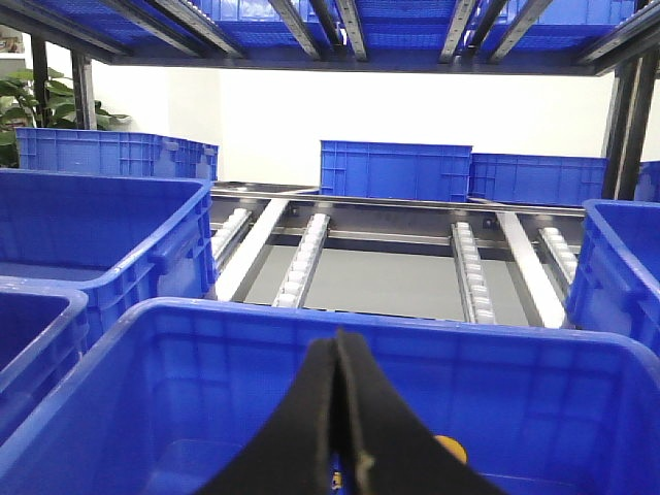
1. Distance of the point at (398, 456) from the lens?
7.0 centimeters
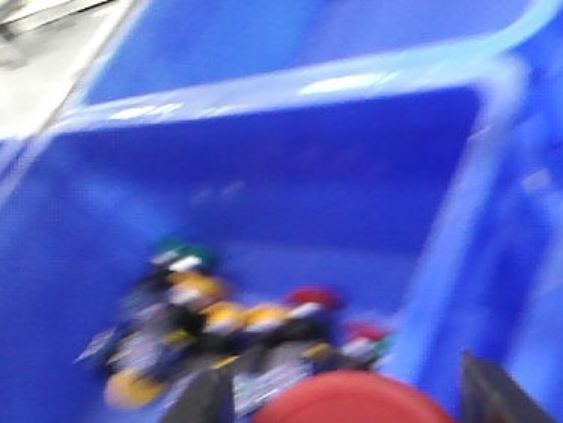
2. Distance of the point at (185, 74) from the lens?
68.0 centimeters
